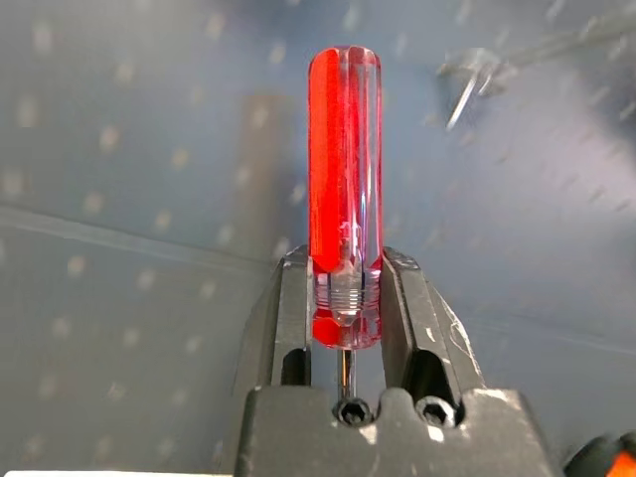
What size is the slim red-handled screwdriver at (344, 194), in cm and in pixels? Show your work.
Real size ≈ 8.7 cm
Opposite edges: (344, 47), (344, 350)
Size in pixels = 350 − 47 = 303 px
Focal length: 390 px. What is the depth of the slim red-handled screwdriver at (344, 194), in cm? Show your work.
Depth = focal length × real size / size in pixels = 390 × 8.7 / 303 = 11.2 cm
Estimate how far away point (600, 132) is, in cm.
22.3
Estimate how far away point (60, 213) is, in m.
0.137
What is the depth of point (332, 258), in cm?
11.2
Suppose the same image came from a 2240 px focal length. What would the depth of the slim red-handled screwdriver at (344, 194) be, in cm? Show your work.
Depth = focal length × real size / size in pixels = 2240 × 8.7 / 303 = 64.3 cm
